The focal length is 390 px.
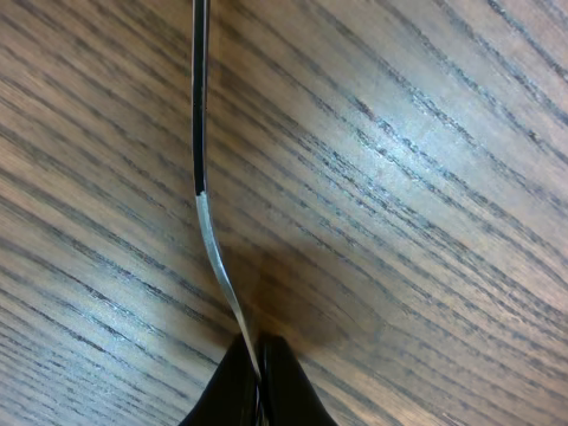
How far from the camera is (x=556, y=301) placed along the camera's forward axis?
9.7 cm

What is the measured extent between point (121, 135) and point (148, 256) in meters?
0.028

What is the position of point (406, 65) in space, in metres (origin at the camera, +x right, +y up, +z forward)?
(0.025, 0.031, 0.081)

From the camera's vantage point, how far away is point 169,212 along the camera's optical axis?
0.085 metres

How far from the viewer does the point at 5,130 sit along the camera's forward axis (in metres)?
0.079

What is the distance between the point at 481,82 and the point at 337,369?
7.5cm

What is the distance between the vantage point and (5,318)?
0.090 m

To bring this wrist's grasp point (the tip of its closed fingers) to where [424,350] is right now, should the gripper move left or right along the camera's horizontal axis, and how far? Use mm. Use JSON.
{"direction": "right", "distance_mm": 42}

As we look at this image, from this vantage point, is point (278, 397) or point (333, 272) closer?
point (278, 397)

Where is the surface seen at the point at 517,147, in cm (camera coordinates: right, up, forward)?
(5.1, 1.4, 8.7)

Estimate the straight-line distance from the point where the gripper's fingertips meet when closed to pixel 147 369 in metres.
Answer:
0.029

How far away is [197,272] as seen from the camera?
9.0 centimetres

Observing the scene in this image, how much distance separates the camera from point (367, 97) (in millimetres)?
82

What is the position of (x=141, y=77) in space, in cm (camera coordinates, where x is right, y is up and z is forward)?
(-3.0, 2.8, 7.8)

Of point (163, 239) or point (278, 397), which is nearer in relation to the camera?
point (278, 397)

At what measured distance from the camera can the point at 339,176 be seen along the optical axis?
8.6 centimetres

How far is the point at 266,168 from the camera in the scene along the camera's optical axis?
8.5cm

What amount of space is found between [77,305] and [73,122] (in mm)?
44

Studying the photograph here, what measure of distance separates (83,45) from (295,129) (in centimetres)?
4.7

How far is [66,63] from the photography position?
0.252ft

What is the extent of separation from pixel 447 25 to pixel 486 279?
0.191 ft

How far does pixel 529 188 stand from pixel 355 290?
4.5cm

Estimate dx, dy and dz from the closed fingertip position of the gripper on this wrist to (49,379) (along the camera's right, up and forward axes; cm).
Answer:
(-5.4, -0.9, 0.0)
